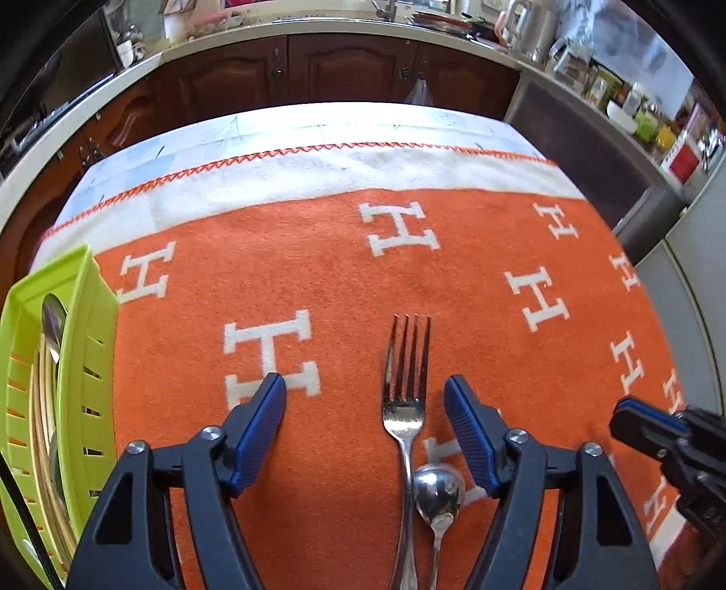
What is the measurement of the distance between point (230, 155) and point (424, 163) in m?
0.179

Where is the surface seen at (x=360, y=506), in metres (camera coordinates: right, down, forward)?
(-0.001, 0.086, 0.100)

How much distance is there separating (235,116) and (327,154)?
0.572 ft

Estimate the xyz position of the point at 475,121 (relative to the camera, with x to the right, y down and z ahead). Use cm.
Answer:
(16.9, -27.6, 31.9)

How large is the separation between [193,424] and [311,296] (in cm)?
9.0

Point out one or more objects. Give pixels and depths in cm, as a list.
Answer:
- orange blanket (344,272): 15.6 cm
- fork (404,415): 11.9 cm
- small spoon (438,494): 9.9 cm

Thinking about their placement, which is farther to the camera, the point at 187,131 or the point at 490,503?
the point at 187,131

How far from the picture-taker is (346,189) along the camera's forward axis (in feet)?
0.623

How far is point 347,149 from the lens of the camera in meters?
0.219

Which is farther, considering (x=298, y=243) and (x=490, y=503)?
(x=298, y=243)

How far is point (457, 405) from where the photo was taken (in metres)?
0.101

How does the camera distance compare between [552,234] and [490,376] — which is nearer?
[490,376]

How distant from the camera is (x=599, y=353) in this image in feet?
0.488

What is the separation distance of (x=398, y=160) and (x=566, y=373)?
0.212m

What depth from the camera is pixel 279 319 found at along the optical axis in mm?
138

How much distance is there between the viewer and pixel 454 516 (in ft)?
0.307

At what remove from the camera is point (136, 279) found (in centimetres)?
13.8

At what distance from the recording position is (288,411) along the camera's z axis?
0.385 ft
